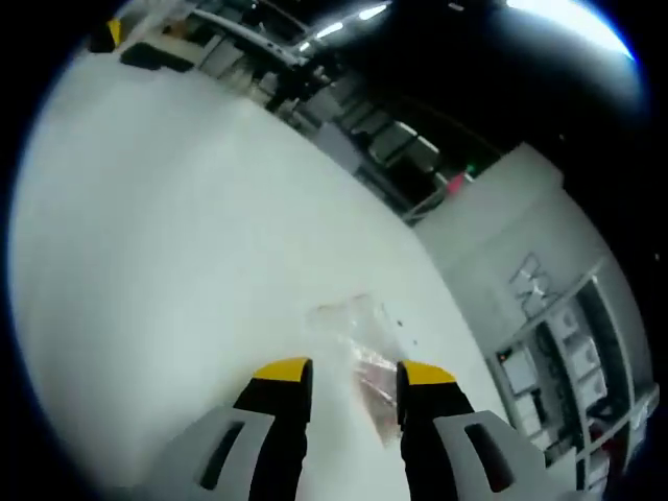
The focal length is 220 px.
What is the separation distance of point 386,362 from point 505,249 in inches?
101.10

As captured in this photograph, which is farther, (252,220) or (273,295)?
(252,220)

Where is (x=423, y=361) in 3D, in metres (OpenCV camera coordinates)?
(0.096, 0.133, 0.255)

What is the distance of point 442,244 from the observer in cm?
234.9

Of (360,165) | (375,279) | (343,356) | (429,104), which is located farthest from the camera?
(429,104)

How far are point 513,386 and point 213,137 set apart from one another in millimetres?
2434

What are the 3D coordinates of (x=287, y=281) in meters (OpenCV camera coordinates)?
(-0.047, 0.017, 0.161)

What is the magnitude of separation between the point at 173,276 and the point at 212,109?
0.28m

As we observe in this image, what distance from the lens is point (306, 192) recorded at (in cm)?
29.1

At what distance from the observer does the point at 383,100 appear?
3.94 metres

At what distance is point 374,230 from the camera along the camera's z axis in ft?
1.44

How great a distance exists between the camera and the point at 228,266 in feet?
0.41

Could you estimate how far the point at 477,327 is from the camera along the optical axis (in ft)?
6.86

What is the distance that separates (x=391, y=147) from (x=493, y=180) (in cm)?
222.1

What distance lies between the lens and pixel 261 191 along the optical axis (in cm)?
20.3

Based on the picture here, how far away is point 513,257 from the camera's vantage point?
200.2 cm

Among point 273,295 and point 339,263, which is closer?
point 273,295
